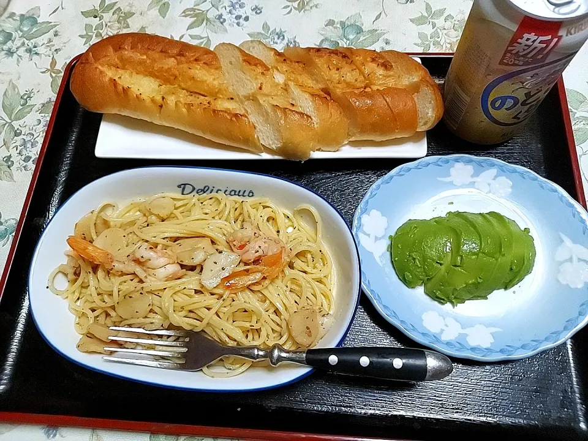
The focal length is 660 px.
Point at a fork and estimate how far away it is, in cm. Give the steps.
Location: (318, 358)
Endpoints: (105, 348), (452, 368)
Size in the image = √((452 - 105)² + (368 - 348)²) = 348 px
Physical size ≈ 20.0 cm
Distance from the camera = focal length × physical size / size in the image = 660 × 20.0 / 348 = 37.9 cm
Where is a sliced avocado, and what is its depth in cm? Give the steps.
Location: (462, 255)
Endpoints: (392, 257), (534, 253)
Size in the image = √((534 - 392)² + (257 - 253)²) = 142 px
Physical size ≈ 9.2 cm
Distance from the camera = focal length × physical size / size in the image = 660 × 9.2 / 142 = 42.8 cm
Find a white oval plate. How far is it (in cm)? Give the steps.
Location: (185, 184)
Endpoints: (29, 274), (357, 262)
Size in the image = √((357 - 29)² + (274 - 262)²) = 328 px
Physical size ≈ 21.0 cm
Distance from the camera = focal length × physical size / size in the image = 660 × 21.0 / 328 = 42.3 cm
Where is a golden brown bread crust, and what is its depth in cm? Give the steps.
Location: (263, 107)
Endpoints: (73, 76), (441, 107)
Size in the image = √((441 - 73)² + (107 - 76)²) = 369 px
Physical size ≈ 26.6 cm
Distance from the camera = focal length × physical size / size in the image = 660 × 26.6 / 369 = 47.6 cm
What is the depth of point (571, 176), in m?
0.480
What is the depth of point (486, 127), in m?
0.471
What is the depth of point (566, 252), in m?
0.448
